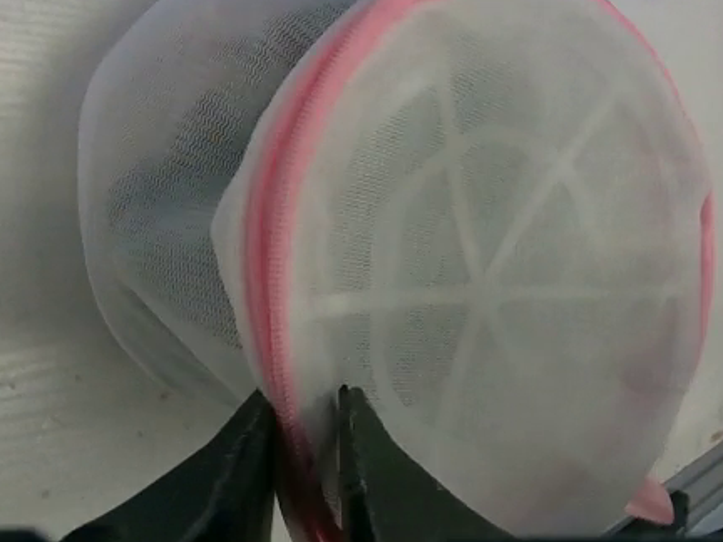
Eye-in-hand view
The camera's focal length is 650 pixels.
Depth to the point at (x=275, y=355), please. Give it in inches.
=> 4.9 in
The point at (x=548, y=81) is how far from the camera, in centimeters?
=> 17.9 cm
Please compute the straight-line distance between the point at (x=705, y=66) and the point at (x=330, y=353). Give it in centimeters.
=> 47.5 cm
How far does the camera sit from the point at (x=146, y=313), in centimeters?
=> 20.6 cm
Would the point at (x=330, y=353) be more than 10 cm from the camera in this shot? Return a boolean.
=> True
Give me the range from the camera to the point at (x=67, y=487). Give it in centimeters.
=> 21.7 cm
